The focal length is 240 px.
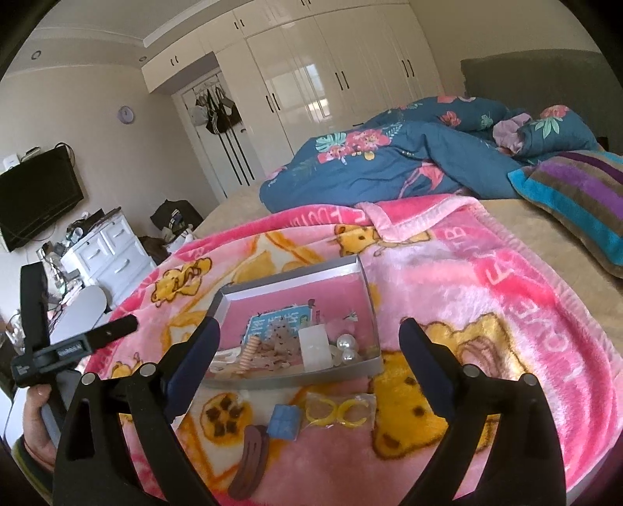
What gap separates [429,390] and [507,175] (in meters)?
0.63

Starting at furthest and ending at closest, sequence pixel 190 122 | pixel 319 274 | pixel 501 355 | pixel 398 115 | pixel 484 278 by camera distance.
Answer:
pixel 190 122, pixel 398 115, pixel 319 274, pixel 484 278, pixel 501 355

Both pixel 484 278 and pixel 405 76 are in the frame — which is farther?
pixel 405 76

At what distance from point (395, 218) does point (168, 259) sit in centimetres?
75.8

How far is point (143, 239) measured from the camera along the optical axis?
1.62m

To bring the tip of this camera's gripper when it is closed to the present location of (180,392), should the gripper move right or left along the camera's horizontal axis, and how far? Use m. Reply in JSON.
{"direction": "left", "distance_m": 0.050}

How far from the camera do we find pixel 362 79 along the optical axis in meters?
2.04

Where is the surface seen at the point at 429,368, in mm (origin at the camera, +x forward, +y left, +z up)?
(78, -47, -45)

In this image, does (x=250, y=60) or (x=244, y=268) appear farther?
(x=250, y=60)

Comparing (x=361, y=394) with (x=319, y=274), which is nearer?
(x=361, y=394)

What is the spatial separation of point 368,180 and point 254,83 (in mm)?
2405

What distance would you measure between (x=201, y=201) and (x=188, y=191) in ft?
0.88

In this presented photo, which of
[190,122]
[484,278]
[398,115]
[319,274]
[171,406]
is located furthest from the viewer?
[190,122]

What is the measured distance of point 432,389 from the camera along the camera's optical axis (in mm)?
73

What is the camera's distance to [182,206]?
2.13 meters

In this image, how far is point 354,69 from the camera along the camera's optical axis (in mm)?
1981

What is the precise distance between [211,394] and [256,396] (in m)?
0.08

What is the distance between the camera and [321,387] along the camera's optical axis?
0.28 m

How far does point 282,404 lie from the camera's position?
0.24 metres

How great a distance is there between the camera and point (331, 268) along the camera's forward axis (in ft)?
1.50

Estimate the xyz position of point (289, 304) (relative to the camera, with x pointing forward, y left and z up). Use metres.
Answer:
(0.436, 0.037, -0.089)

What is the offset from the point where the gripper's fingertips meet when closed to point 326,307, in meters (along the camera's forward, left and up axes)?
(0.269, -0.028, -0.051)

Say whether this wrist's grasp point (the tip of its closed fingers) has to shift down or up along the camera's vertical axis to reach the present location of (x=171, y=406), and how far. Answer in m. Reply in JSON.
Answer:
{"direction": "down", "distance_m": 0.017}

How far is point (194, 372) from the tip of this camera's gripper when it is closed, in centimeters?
6.9

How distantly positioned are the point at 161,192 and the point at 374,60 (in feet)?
9.14

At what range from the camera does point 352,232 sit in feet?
1.75

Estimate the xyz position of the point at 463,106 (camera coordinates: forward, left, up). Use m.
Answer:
(0.795, -0.731, 0.712)
